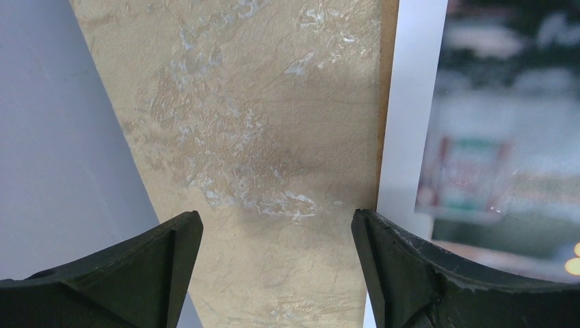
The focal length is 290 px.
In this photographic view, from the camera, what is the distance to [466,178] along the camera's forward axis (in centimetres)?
12.6

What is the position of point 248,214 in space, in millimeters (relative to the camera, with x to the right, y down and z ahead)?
(-28, 29, 179)

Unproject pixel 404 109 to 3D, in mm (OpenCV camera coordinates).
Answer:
(47, -24, 125)

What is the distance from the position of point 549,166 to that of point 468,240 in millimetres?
45

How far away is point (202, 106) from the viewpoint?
0.164 meters

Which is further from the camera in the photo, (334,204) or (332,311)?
(332,311)

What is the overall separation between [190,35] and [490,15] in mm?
134

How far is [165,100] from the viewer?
17.2 cm

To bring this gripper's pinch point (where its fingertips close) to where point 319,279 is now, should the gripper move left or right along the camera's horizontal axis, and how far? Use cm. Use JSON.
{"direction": "right", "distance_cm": 2.3}

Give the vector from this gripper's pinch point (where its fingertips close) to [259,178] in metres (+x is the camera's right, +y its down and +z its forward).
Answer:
(-0.012, -0.019, 0.018)

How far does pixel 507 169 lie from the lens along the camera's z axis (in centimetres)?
11.8

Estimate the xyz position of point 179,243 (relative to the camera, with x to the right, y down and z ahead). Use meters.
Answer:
(-0.046, 0.031, 0.118)

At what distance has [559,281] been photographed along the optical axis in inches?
4.95

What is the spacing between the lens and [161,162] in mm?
191

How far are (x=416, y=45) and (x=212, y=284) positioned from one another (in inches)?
7.84

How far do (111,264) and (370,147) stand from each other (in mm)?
110

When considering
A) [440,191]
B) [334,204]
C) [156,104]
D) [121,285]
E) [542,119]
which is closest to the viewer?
[121,285]

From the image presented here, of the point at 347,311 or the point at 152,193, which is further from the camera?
the point at 152,193

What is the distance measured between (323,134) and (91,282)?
0.352ft

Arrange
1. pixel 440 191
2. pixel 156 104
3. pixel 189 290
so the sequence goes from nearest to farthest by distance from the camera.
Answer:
pixel 440 191
pixel 156 104
pixel 189 290

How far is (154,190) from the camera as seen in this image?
202 mm

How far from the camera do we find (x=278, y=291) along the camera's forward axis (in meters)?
0.192

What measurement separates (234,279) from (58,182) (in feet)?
0.453

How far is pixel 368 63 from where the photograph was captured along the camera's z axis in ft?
0.412

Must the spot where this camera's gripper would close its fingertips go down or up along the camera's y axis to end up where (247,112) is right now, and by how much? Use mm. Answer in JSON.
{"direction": "up", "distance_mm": 54}

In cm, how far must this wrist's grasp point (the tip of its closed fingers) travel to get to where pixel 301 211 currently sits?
2.0

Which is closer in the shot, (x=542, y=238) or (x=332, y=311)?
(x=542, y=238)
